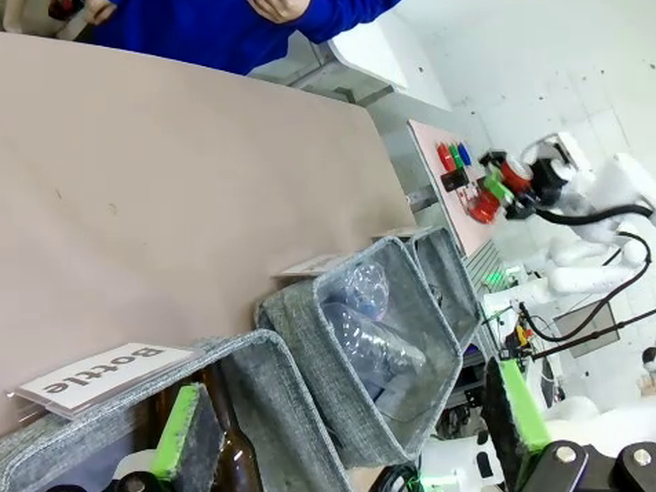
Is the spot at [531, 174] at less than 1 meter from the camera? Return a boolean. true
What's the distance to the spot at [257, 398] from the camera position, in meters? Approximately 0.439 meters.
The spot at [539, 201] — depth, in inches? I'd say 31.7 inches.
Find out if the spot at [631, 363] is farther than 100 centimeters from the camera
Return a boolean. true
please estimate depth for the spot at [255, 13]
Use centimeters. Estimated at 77.2 centimeters.
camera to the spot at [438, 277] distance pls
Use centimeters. Close to 104.3 centimeters.
